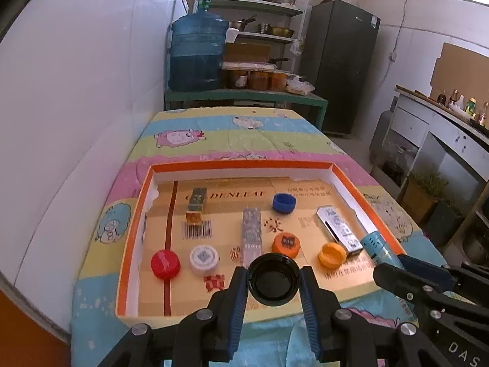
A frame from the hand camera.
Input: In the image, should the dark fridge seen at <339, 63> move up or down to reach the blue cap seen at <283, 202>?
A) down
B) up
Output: A
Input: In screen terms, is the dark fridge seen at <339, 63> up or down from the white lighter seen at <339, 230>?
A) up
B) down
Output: A
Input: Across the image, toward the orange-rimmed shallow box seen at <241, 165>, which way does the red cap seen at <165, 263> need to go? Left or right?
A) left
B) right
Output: B
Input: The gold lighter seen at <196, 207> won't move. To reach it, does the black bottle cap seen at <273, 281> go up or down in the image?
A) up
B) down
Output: A
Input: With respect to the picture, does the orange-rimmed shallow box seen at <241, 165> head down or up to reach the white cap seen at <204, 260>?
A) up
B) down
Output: B
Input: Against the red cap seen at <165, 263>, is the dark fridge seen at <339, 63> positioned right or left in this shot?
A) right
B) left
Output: A
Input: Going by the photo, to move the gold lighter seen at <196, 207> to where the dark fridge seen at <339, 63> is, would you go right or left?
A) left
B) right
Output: B
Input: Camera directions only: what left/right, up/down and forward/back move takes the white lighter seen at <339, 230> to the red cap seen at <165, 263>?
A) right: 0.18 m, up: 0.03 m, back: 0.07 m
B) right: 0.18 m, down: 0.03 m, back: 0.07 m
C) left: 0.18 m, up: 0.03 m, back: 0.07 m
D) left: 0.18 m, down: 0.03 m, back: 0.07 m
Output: D
